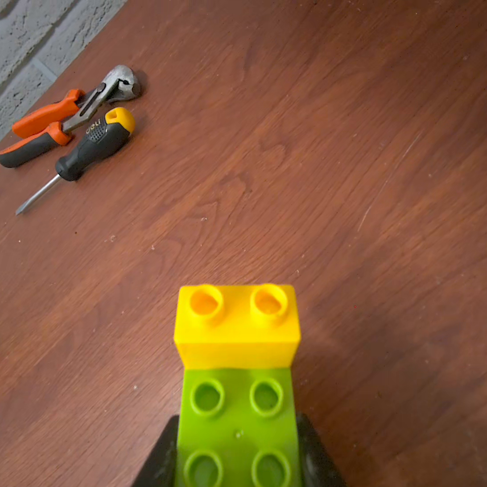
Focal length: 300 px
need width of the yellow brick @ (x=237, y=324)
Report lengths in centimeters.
2.2
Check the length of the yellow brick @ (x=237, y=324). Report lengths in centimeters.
3.3
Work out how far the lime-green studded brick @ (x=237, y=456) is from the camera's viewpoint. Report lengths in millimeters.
76
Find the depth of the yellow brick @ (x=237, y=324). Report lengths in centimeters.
8.0
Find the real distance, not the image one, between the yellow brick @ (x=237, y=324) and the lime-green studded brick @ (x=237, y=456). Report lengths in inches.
1.2
